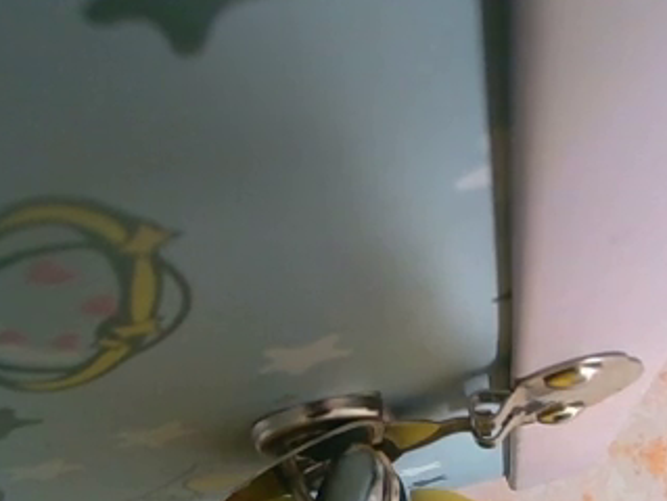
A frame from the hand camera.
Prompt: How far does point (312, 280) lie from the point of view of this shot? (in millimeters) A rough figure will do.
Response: 61

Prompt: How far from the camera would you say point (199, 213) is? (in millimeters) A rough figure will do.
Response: 52

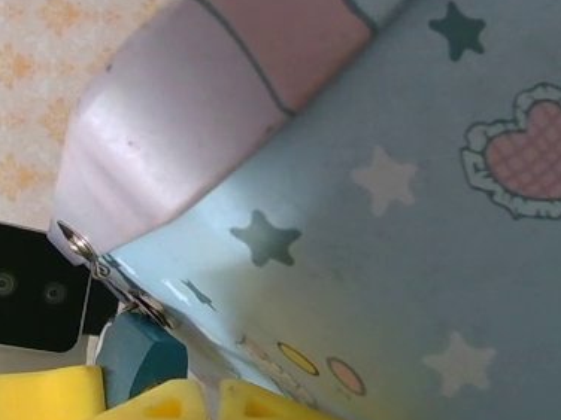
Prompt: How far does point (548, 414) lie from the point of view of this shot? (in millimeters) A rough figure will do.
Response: 67

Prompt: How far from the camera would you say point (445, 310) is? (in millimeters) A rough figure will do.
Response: 66

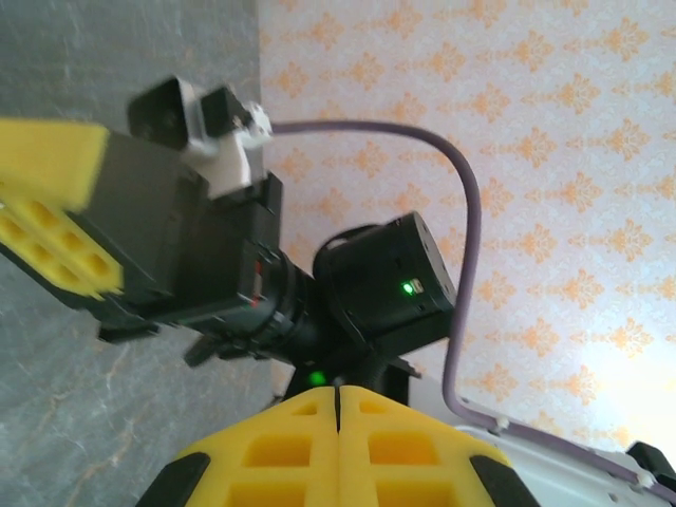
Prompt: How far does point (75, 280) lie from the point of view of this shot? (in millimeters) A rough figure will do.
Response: 153

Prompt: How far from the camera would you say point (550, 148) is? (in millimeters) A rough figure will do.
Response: 608

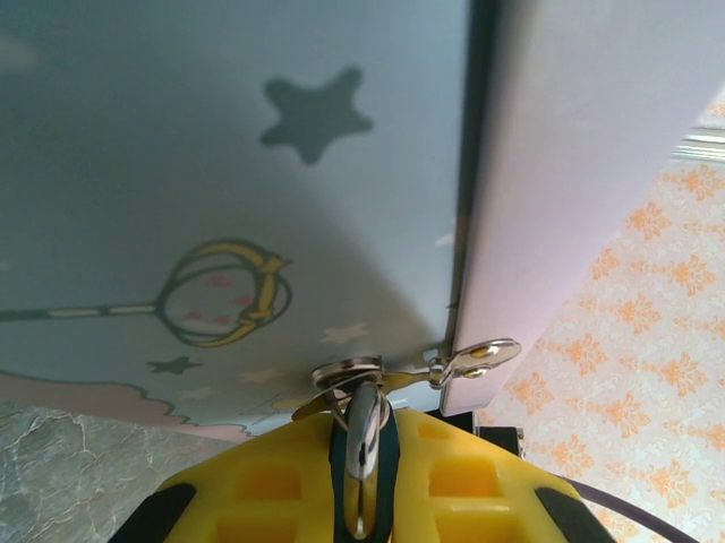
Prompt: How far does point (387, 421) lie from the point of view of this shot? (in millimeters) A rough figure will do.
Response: 77

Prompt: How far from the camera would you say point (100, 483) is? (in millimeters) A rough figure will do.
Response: 158

